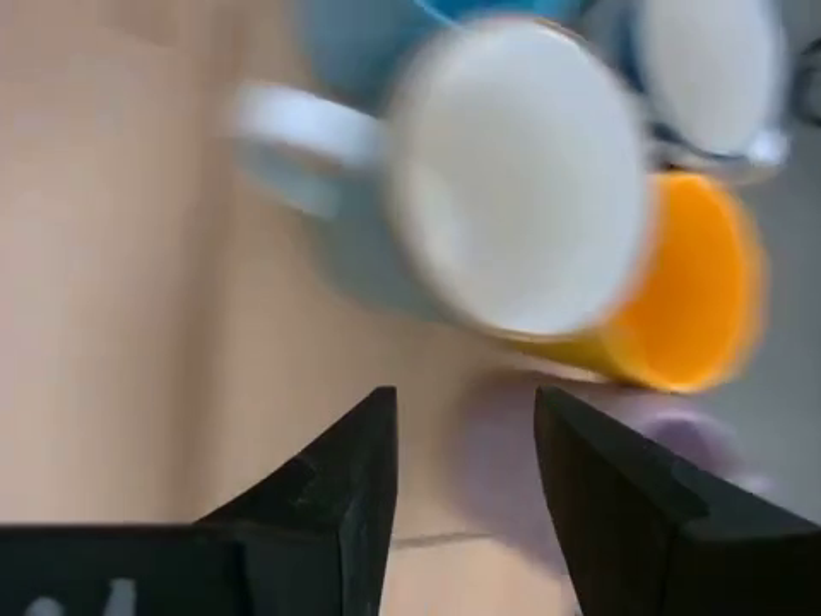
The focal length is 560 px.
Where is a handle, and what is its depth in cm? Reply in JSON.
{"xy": [312, 142], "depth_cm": 15.4}
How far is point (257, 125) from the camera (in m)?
0.15
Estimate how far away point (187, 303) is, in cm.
27.1
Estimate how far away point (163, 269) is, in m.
0.27
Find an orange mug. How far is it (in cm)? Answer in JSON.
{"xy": [673, 343], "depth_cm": 24.3}
